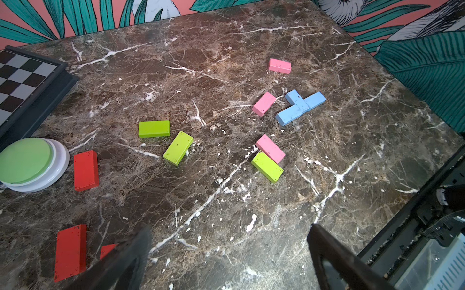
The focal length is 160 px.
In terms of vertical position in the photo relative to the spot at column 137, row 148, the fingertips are further down.
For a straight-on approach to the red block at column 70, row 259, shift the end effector 22.3 cm left and 15.6 cm down.
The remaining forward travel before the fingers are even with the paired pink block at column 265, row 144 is 24.4 cm.
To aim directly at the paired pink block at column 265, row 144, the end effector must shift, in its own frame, down.
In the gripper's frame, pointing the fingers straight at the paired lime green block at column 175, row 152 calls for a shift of 10.2 cm left and 7.3 cm down.
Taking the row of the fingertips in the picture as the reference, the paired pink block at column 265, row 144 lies above it.
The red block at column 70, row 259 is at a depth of 22.9 cm.
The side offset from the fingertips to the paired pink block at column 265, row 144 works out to 7.9 cm right.
